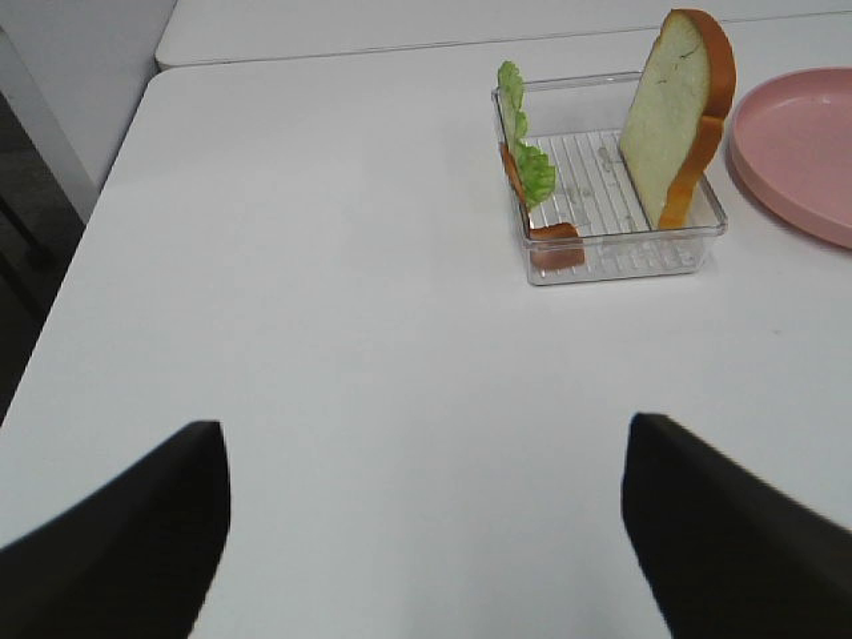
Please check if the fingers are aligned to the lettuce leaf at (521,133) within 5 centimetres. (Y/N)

N

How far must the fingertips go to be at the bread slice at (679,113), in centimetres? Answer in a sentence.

Measured from the fingertips, the bread slice at (679,113) is 39.9 centimetres away.

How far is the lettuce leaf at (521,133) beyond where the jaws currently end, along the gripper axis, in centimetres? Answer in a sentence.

Along the gripper's pointing direction, the lettuce leaf at (521,133) lies ahead of the fingertips by 37.9 centimetres.

